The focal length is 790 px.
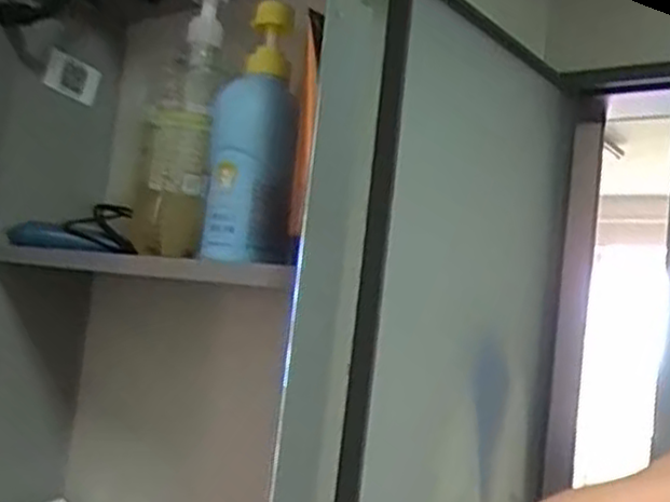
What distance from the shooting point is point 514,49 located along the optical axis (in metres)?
1.75

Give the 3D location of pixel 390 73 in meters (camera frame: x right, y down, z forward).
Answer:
(0.092, -0.295, 1.317)

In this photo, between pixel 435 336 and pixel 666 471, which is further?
pixel 435 336

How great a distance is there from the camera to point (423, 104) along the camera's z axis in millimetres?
1347

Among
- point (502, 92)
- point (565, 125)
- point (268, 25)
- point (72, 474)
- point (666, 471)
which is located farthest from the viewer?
point (565, 125)

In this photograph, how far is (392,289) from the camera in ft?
4.27

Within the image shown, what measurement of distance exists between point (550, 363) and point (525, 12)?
2.894ft

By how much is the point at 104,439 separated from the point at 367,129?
2.136ft

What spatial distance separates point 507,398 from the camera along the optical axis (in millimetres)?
1669

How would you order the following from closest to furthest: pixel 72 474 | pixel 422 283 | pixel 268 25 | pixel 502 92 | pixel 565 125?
pixel 268 25
pixel 72 474
pixel 422 283
pixel 502 92
pixel 565 125

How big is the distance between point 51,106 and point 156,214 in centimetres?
41.6

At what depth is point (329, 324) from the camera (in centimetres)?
116.6

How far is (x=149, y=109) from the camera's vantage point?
0.70 metres

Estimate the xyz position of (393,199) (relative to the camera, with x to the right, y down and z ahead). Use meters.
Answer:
(0.094, -0.084, 1.278)

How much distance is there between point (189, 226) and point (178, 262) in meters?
0.04

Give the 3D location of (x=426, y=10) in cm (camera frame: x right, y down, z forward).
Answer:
(16.3, -42.8, 141.0)

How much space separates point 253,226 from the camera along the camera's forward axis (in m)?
0.65

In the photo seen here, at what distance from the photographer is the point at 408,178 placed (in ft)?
4.30

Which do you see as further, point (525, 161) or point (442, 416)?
point (525, 161)

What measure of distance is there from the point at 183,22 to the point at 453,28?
0.91 m

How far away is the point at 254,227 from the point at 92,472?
0.42 m

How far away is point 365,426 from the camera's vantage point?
126.5 centimetres

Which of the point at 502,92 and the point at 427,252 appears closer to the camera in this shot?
the point at 427,252
